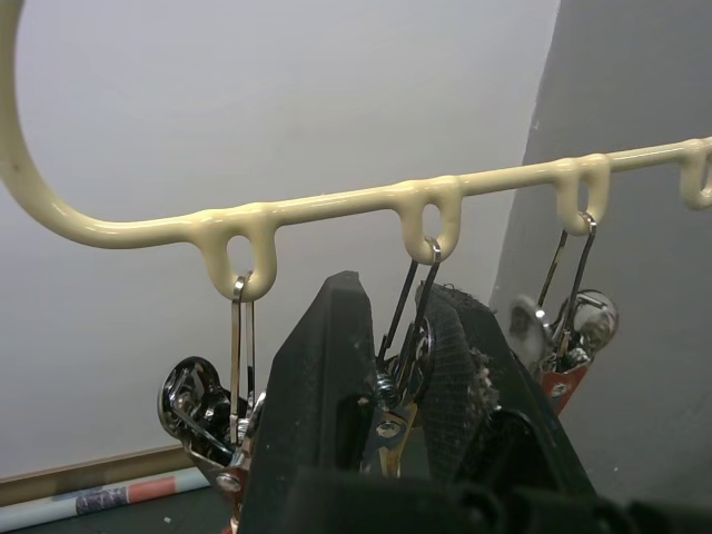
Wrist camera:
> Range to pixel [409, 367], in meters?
0.089
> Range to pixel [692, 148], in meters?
0.122
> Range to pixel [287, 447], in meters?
0.062
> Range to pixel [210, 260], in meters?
0.104
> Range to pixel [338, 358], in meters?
0.070
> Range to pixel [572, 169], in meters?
0.118
